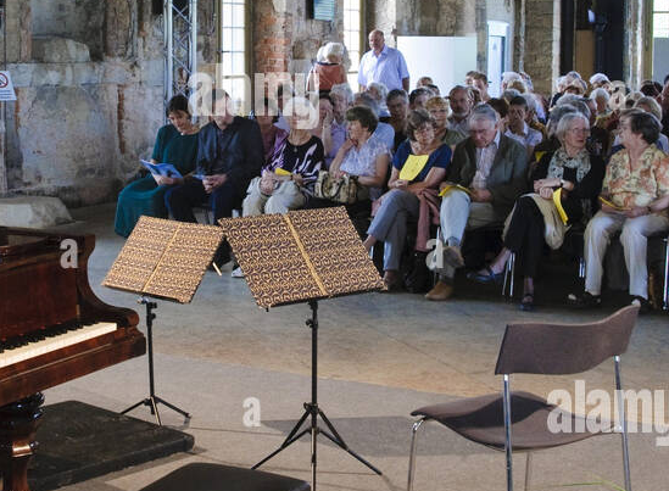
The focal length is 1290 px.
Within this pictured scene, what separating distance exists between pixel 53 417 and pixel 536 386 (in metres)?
2.21

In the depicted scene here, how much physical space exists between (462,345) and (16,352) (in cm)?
367

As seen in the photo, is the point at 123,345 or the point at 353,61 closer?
the point at 123,345

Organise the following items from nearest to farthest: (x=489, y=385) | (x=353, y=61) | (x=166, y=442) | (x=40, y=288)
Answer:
1. (x=40, y=288)
2. (x=166, y=442)
3. (x=489, y=385)
4. (x=353, y=61)

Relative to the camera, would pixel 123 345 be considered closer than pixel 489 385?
Yes

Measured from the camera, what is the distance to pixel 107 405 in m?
5.50

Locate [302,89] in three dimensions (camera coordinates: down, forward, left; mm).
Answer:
(-1752, 14418, 357)

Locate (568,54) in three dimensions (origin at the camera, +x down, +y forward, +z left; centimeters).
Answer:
(-341, 2309, -415)

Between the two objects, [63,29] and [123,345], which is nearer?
[123,345]

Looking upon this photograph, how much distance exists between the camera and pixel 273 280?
14.5ft

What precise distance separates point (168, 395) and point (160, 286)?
1162 millimetres

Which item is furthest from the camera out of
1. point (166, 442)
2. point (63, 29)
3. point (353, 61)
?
point (353, 61)

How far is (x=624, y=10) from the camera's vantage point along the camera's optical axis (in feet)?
76.9

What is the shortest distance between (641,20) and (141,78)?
14561 mm

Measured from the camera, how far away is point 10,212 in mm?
9553

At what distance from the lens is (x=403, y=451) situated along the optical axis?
498 centimetres

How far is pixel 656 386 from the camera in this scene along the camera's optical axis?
593 cm

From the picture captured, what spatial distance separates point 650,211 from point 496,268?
1075mm

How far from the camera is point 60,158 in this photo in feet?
35.6

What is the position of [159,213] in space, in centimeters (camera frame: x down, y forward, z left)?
(-22, 886, 121)

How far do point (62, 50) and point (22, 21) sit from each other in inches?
31.6

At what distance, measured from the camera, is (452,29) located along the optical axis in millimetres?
16957

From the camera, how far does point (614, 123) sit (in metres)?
9.31
